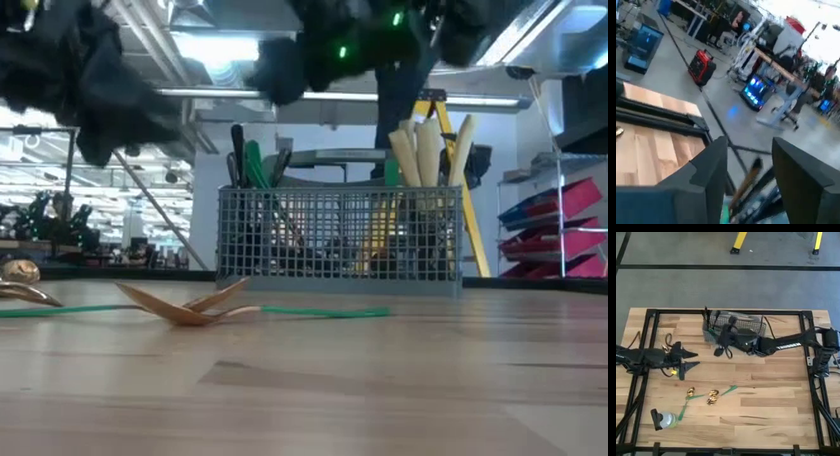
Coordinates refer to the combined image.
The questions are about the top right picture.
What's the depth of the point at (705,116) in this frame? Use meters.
That's 2.424 m.
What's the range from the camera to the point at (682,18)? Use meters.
I'd say 5.160 m.
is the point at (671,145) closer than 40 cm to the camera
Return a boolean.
False
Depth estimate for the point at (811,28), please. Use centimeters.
Somewhere near 435.2 cm.
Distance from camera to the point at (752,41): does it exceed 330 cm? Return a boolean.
True
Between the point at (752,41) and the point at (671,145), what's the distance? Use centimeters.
It's about 412.9 cm.
